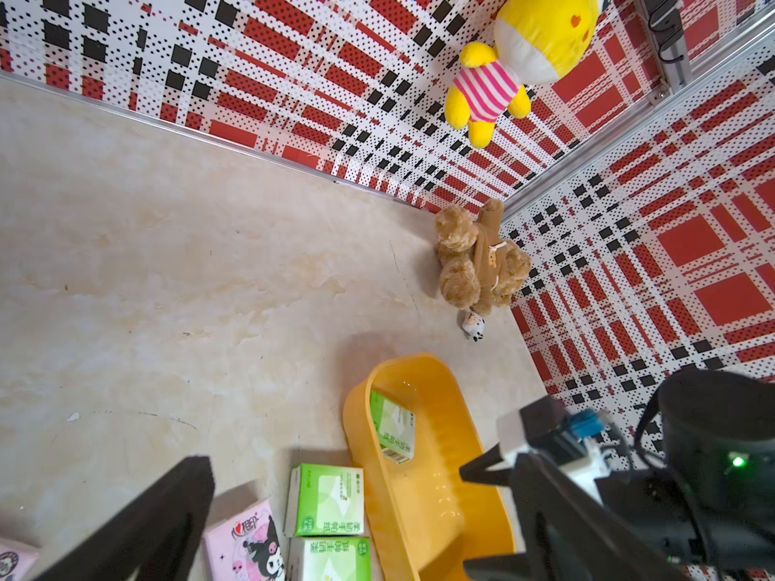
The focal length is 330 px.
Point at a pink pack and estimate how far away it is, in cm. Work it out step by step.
Position in the image: (244, 555)
Opposite edges: (207, 554), (278, 539)
Size in the image = sqrt((278 - 207)**2 + (554 - 539)**2) = 73 px
Physical size ~ 5.5 cm
Distance = focal length * physical size / size in the image = 330 * 5.5 / 73 = 24.9 cm
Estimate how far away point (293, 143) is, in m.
0.548
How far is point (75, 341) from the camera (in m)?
0.267
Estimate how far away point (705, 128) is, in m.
0.606
